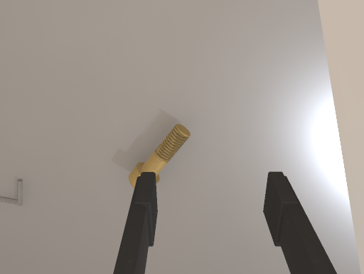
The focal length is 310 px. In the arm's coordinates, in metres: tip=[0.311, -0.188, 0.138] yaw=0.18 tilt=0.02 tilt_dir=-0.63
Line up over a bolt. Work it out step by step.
Bolt: at (161, 154)
Going straight down, the gripper lands at: (196, 85)
Gap right in the image: about -0.030 m
Gap up in the image: about -0.052 m
Image right, in the arm's axes = (cos(yaw), sin(yaw)) = (cos(0.18), sin(0.18)) = (0.984, 0.179)
Image up, in the arm's axes = (-sin(yaw), cos(yaw)) = (-0.179, 0.984)
Move = gap right * image right + gap up * image up = -0.030 * (0.984, 0.179) + (-0.052) * (-0.179, 0.984) = (-0.020, -0.057) m
Target = tip + move = (0.311, -0.188) + (-0.020, -0.057) = (0.291, -0.245) m
Length of the move = sqrt((-0.020)^2 + (-0.057)^2) = 0.060 m
Lined up before moving (within 0.02 m)? 0.060 >= 0.02, so no
